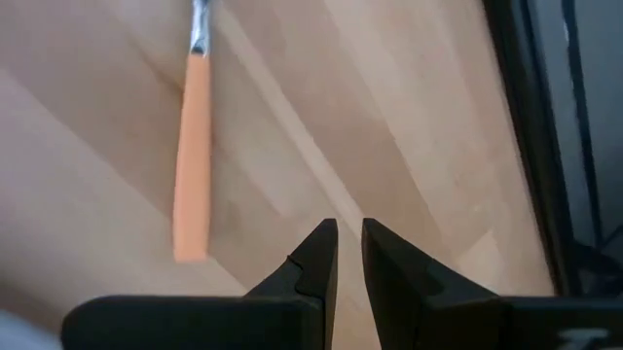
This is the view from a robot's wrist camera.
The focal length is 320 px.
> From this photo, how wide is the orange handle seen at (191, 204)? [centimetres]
~1.7 cm
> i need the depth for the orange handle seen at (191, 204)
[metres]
~0.181 m
